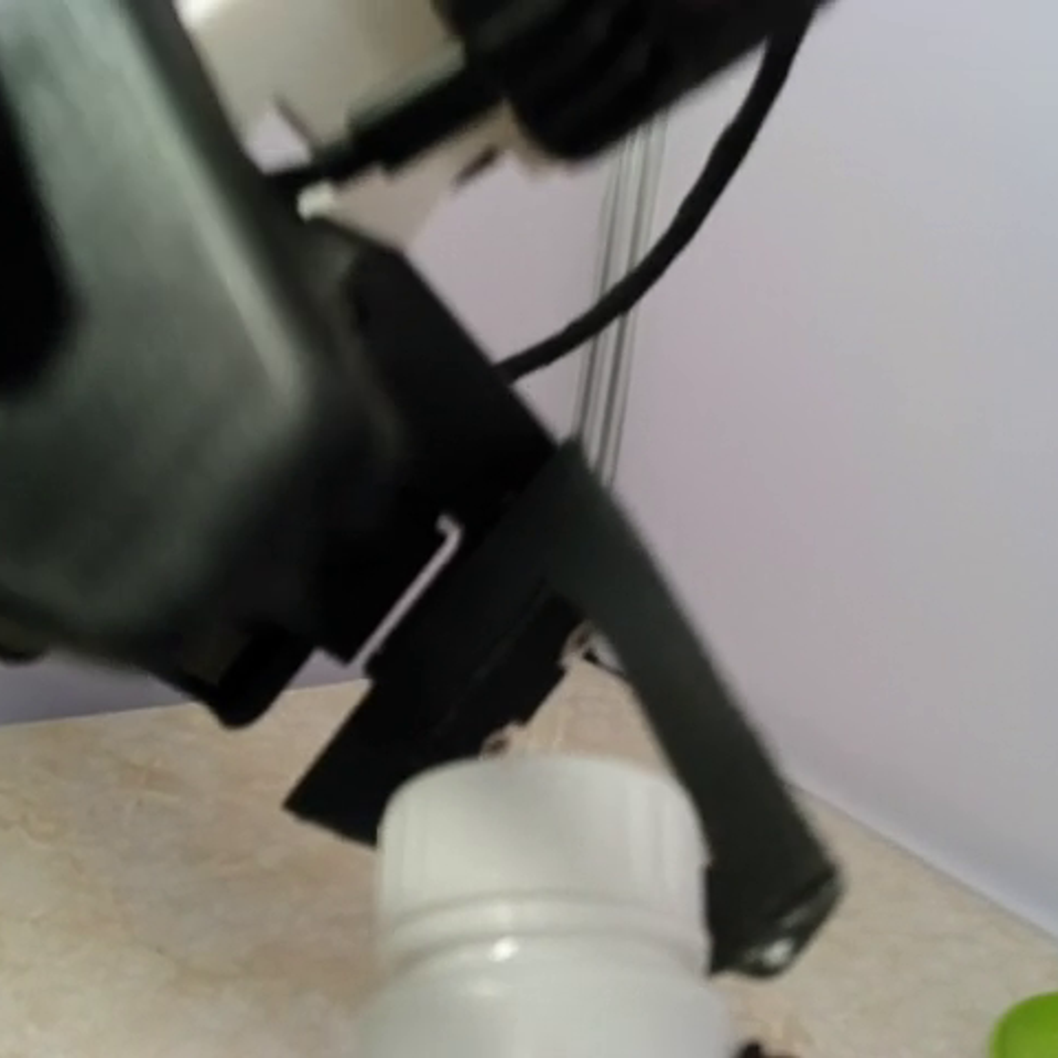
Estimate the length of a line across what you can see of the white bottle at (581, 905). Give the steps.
Physical size ≈ 2.8 cm
Edge pixels: (378, 905), (704, 905)
Size in pixels = 704 - 378 = 326 px
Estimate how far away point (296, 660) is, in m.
0.171
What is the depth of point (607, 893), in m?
0.086
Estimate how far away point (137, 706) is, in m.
0.788
